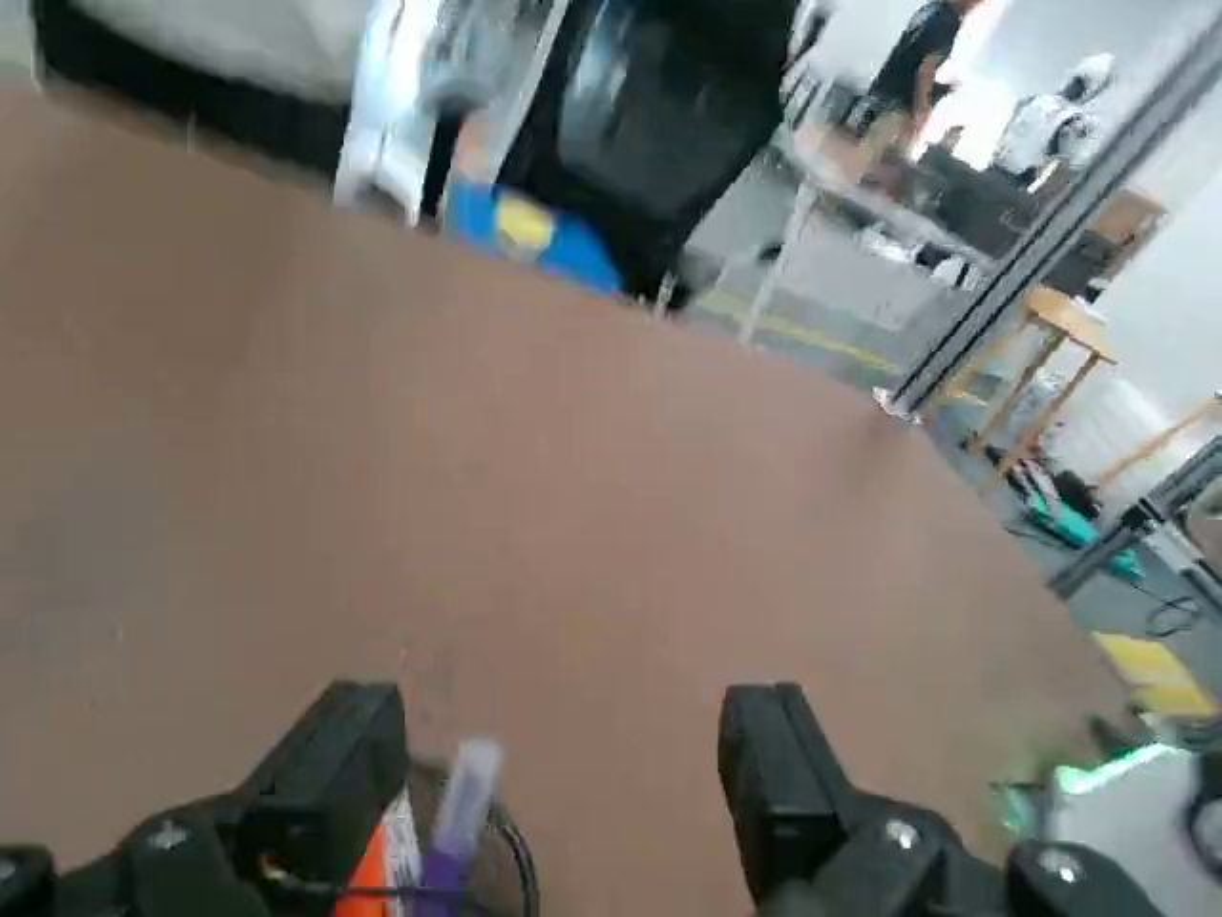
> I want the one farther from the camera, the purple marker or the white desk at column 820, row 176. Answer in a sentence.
Comparing how far the purple marker and the white desk at column 820, row 176 are from the camera, the farther is the white desk.
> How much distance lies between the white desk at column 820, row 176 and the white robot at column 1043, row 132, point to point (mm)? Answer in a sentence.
The vector from the white desk at column 820, row 176 to the white robot at column 1043, row 132 has a length of 2165 mm.
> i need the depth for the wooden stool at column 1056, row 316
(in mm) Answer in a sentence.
The range from the camera to the wooden stool at column 1056, row 316 is 2510 mm.
